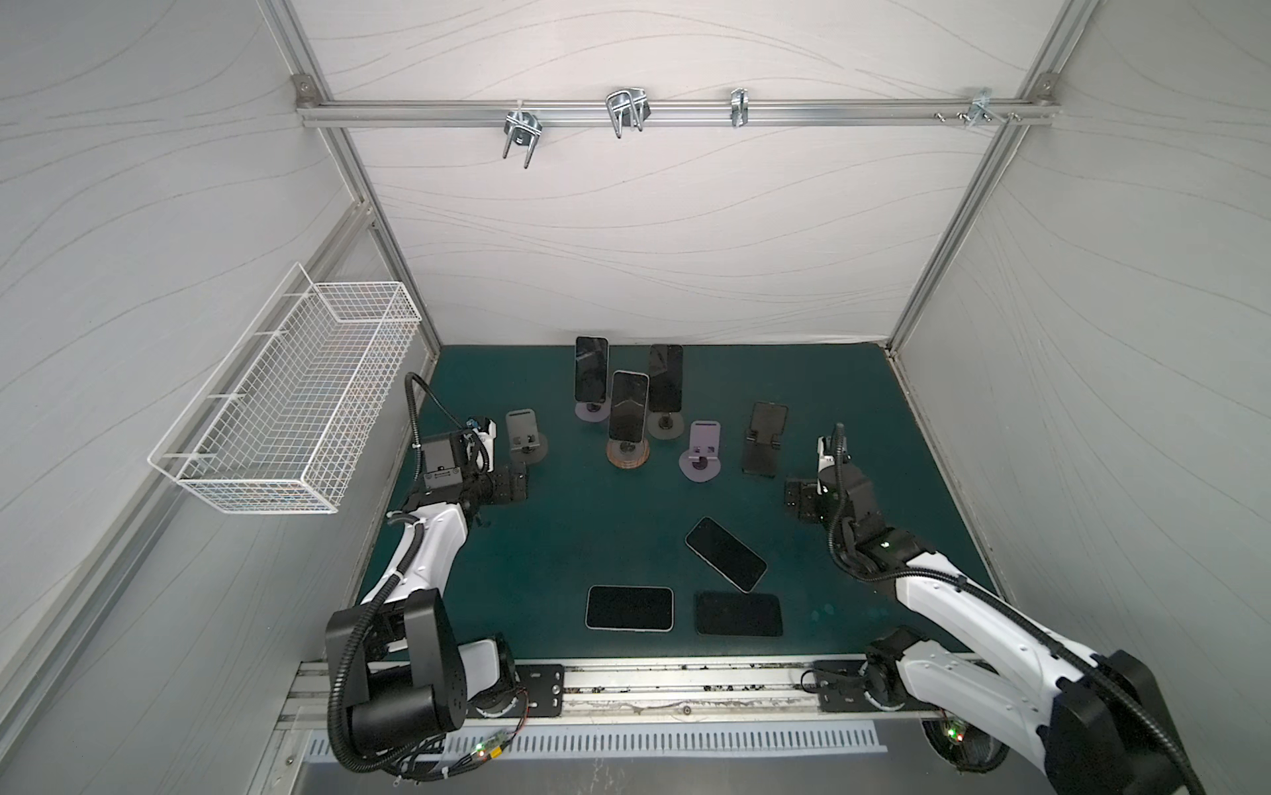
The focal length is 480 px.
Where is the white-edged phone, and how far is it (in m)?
(618, 607), 0.825 m
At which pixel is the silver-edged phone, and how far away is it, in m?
(738, 563), 0.894 m
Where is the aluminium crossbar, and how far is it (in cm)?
(312, 113), 79.2 cm
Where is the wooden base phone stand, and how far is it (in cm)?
(625, 454), 103.8 cm
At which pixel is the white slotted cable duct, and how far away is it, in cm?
(508, 744), 70.2 cm
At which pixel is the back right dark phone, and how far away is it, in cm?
(666, 366), 100.8 cm
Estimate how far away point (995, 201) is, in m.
0.94
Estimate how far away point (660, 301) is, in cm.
117.1
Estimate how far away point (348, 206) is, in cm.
92.9
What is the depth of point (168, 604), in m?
0.55
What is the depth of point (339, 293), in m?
0.79
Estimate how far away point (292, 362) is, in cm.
73.0
